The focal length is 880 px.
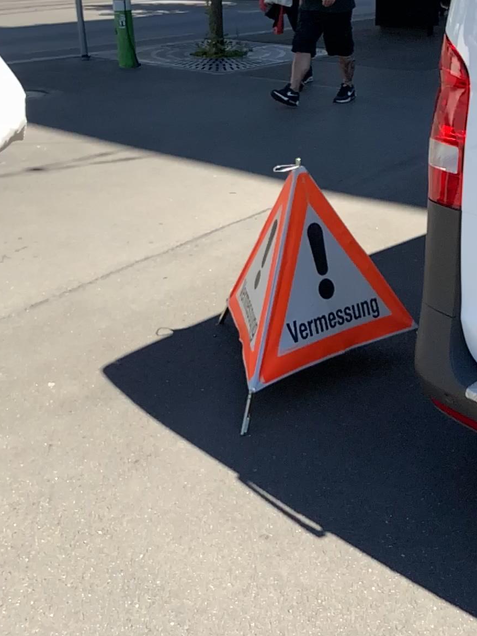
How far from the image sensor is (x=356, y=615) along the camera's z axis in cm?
189

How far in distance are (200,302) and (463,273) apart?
5.38ft

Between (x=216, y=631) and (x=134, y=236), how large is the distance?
2409 millimetres

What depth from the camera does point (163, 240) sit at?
12.9 feet

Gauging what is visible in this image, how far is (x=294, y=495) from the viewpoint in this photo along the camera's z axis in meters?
2.29

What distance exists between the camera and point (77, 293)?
3518 mm

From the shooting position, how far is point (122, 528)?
219 centimetres

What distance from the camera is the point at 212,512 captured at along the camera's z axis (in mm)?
2236

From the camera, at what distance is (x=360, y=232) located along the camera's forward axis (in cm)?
415

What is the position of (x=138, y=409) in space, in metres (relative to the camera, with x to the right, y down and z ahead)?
(-0.31, 0.28, 2.72)

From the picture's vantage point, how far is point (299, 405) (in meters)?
2.71

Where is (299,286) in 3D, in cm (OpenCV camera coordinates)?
(19, -10, 280)

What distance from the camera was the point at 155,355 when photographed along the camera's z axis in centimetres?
305

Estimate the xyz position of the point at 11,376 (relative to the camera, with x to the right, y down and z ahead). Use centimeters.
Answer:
(-75, 19, 296)

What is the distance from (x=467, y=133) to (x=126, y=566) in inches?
48.2

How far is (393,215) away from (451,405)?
2295 mm
